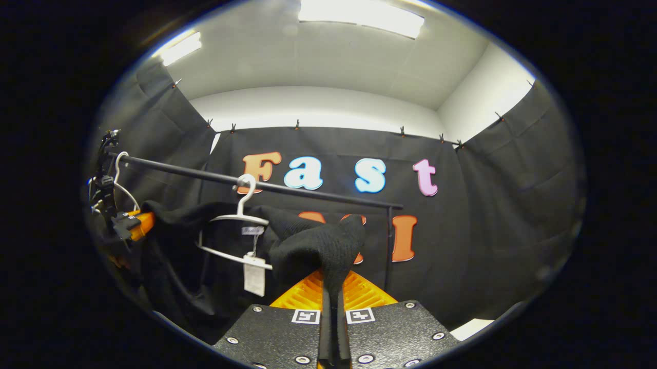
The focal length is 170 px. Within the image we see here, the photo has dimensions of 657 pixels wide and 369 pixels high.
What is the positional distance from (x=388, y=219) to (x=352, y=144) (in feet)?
2.553

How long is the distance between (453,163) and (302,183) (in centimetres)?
117.2

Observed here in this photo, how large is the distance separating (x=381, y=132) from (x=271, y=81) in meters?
1.881

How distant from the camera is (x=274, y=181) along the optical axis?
102.2cm

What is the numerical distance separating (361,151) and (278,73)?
1.872m

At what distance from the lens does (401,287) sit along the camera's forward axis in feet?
2.391

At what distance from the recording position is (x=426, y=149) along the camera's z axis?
1.073 meters

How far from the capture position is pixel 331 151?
107.9 centimetres

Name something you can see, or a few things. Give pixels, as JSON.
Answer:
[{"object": "jacket", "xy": [318, 243]}, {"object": "hanger", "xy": [233, 220]}]

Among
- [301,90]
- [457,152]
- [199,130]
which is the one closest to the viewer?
[199,130]

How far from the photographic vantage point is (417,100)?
6.904 feet

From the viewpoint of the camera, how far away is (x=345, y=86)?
6.576 feet

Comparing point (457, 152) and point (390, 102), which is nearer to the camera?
point (457, 152)

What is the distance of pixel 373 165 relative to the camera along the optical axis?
3.343 feet

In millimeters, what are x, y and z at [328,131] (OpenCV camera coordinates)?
(-11, -481, 1163)

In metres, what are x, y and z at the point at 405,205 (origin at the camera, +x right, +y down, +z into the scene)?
(0.451, 0.117, 0.903)

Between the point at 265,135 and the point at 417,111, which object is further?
the point at 417,111

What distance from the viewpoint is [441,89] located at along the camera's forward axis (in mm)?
1704
